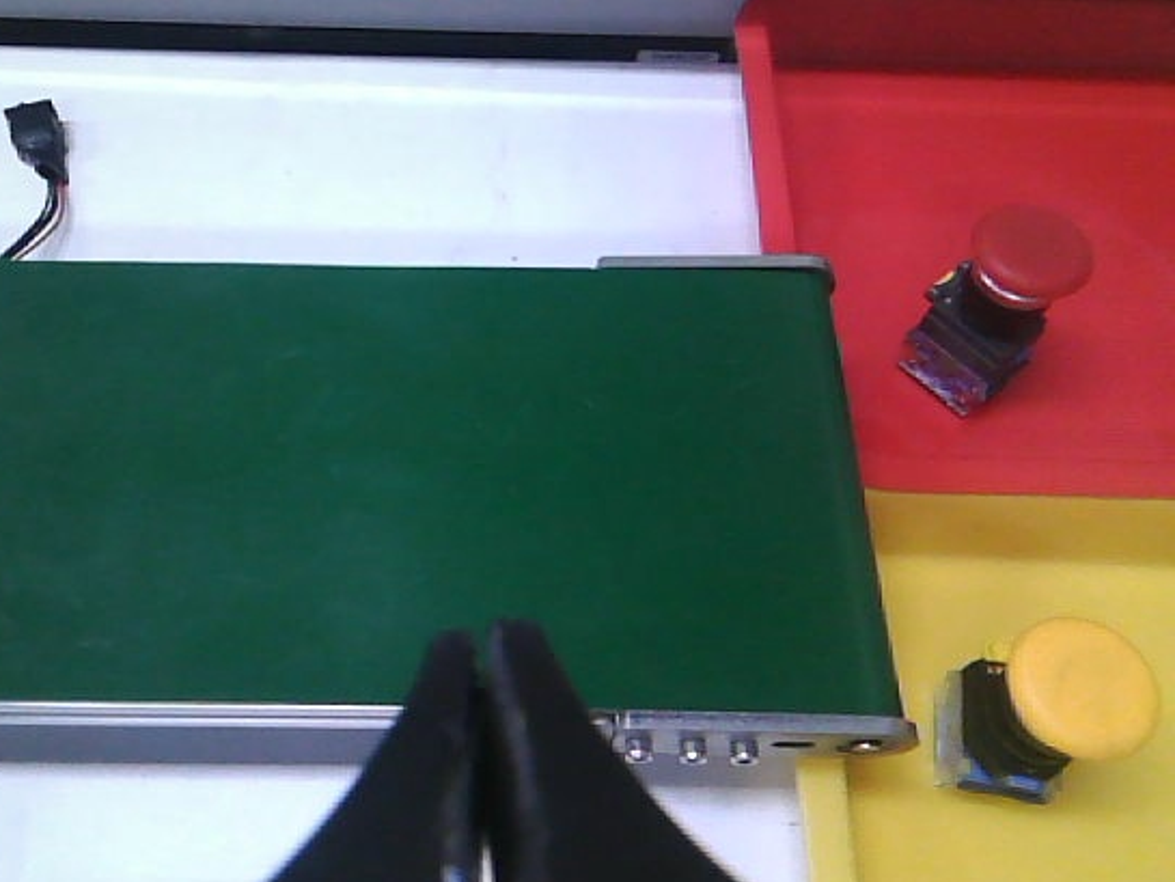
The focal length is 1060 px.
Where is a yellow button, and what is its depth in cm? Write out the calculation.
Location: (1081, 688)
Edges: (1010, 688), (1156, 688)
Apparent span = 1156 - 1010 = 146 px
Actual span ~ 3.6 cm
Depth = focal length * actual span / apparent span = 1060 * 3.6 / 146 = 26.1 cm
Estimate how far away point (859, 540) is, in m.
0.311
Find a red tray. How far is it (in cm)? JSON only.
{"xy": [908, 111], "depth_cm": 48.5}
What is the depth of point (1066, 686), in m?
0.277
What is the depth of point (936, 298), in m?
0.384
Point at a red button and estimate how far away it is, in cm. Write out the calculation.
Location: (1033, 257)
Edges: (973, 257), (1091, 257)
Apparent span = 1091 - 973 = 118 px
Actual span ~ 3.7 cm
Depth = focal length * actual span / apparent span = 1060 * 3.7 / 118 = 33.2 cm
